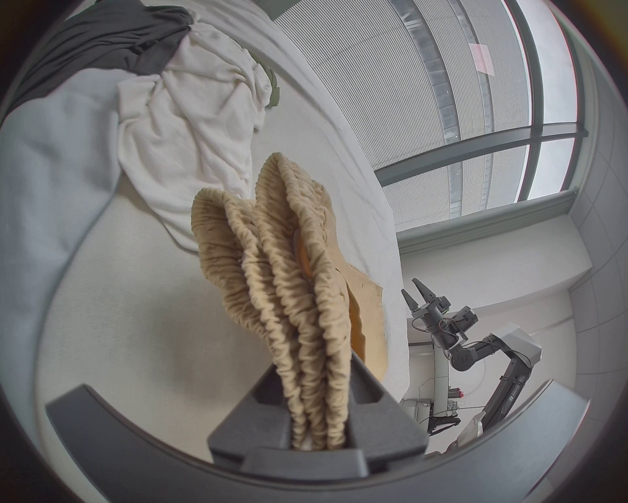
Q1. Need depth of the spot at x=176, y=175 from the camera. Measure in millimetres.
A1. Depth: 102 millimetres.

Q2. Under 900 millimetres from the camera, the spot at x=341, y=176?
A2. Yes.

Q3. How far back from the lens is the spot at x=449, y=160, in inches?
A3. Approximately 38.3 inches.

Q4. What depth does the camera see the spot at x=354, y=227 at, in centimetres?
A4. Close to 42.4 centimetres.

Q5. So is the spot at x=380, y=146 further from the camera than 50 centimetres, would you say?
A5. Yes.

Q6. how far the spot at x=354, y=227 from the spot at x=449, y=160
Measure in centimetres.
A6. 125.5 centimetres

